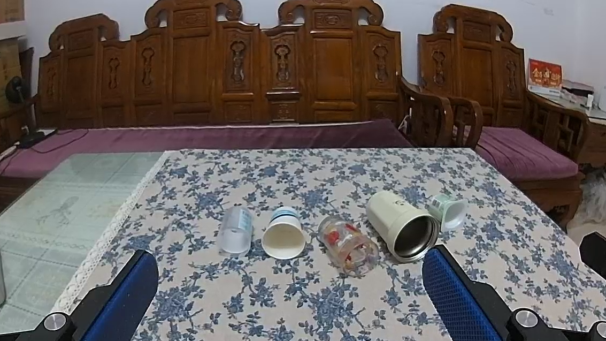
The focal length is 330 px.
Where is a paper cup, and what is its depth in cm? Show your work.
Position in the image: (283, 239)
Edge pixels: (267, 226), (305, 245)
Size in the image = sqrt((305 - 267)**2 + (245 - 226)**2) = 42 px
Actual size ~ 7.1 cm
Depth = focal length * actual size / size in the image = 330 * 7.1 / 42 = 55.8 cm
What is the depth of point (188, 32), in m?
1.55
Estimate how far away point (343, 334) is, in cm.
39.1
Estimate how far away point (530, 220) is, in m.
0.60
